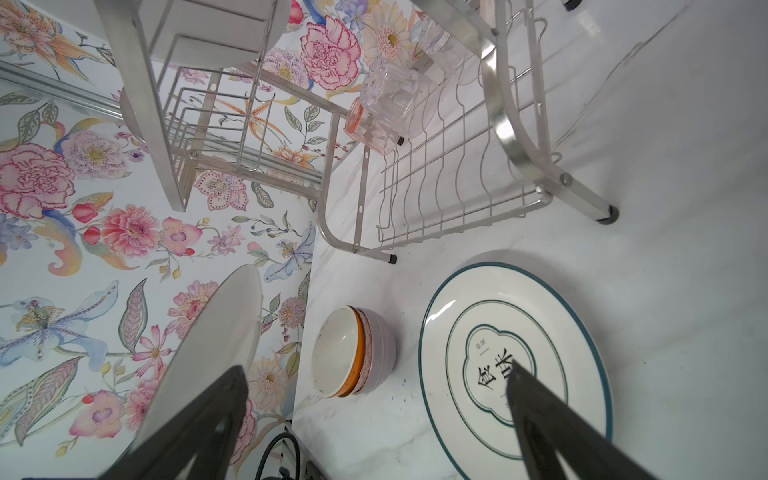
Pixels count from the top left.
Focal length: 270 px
Question: Estimate how far the pink-patterned bowl seen at <382, 339> sits to the left or right of the gripper tips. Give it in centimeters. Use signs: + is right.
Answer: 1.6

Question: How far is the white plate seen at <497, 317> displaced sideways from the gripper fingers, in centimeters? Positive means right.
Answer: 13.6

Question: if the hand moves 8 centimetres straight ahead, does it still fall short of the white plate seen at <497, 317>
(Y/N)
Answer: Y

Question: Going 10 centimetres along the direction the fingers point: short of the pink-patterned bowl seen at <382, 339> still? (Y/N)
Answer: Y

